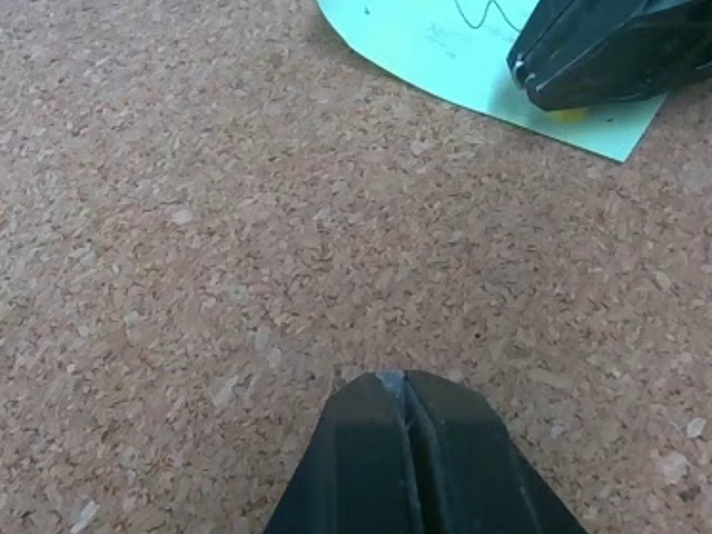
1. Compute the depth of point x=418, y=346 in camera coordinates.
Roughly 4.4 in
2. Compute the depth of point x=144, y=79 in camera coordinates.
Roughly 6.0 in
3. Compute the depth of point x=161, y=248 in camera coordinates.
Roughly 4.9 in
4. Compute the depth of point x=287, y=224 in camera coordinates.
Roughly 5.0 in
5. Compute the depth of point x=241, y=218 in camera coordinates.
Roughly 5.1 in
